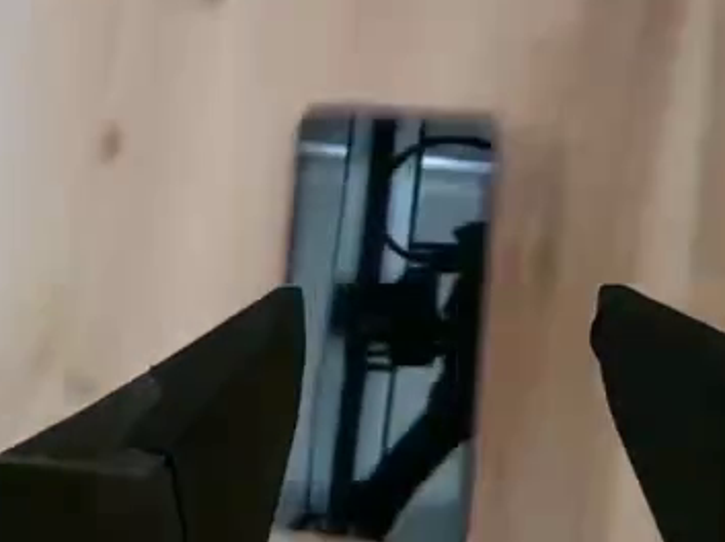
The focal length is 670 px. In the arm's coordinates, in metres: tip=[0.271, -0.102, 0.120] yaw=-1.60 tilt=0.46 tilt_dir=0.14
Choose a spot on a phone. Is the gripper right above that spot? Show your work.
Phone: pixel (389, 317)
Spot straight below the gripper: (459, 291)
Offset right in the picture ~ -0.025 m
Offset up in the picture ~ -0.010 m
Picture right, in the arm's axes = (cos(yaw), sin(yaw)) = (cos(-1.60), sin(-1.60)) = (-0.029, -1.000)
Picture up, in the arm's axes = (-sin(yaw), cos(yaw)) = (1.000, -0.029)
Move = offset right * picture right + offset up * picture up = -0.025 * (-0.029, -1.000) + (-0.010) * (1.000, -0.029) = (-0.009, 0.025) m
Goal = tip + move = (0.271, -0.102) + (-0.009, 0.025) = (0.262, -0.077) m
Length of the move = sqrt((-0.009)**2 + 0.025**2) = 0.027 m
Lined up (within 0.02 m)? 0.027 >= 0.02, so no
